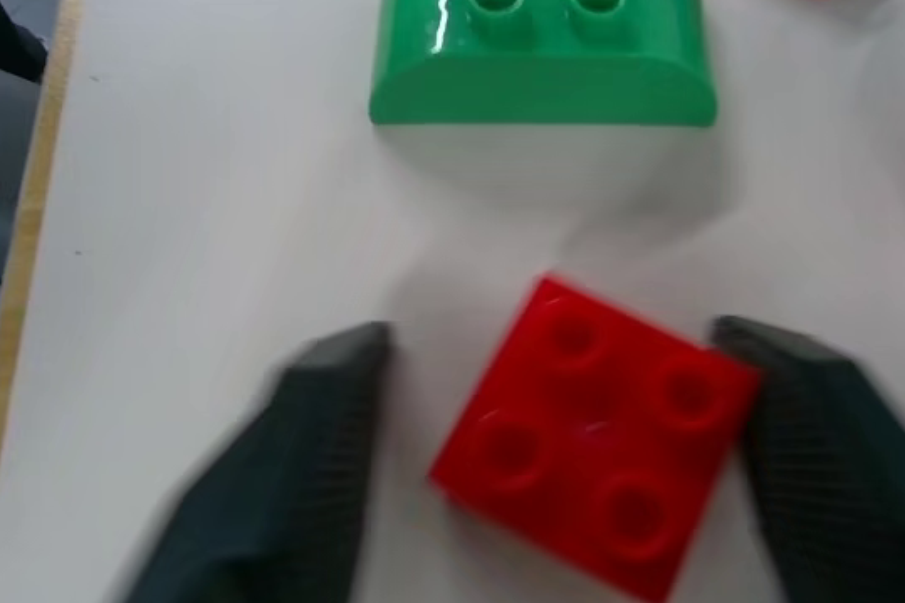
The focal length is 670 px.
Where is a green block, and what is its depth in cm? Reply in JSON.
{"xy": [519, 19], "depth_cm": 9.9}
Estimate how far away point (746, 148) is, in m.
0.116
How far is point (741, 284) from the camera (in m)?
0.106
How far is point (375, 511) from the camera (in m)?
0.091
